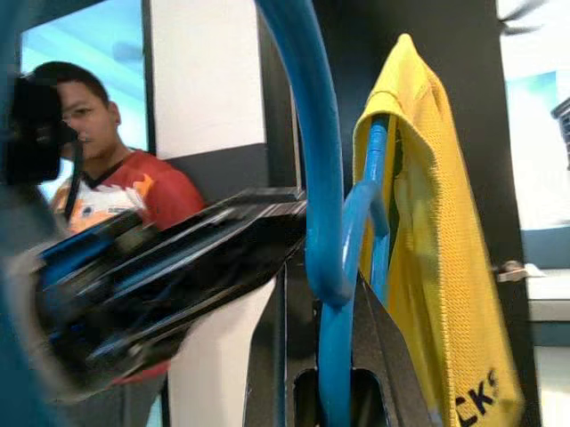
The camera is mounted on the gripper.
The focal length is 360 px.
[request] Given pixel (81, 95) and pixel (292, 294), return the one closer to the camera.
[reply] Pixel (292, 294)
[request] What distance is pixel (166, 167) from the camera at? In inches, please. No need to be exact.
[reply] 35 inches
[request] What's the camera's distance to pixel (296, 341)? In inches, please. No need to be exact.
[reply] 3 inches
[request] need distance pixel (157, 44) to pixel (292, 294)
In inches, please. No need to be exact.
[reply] 41 inches
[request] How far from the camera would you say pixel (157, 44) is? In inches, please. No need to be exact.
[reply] 38 inches
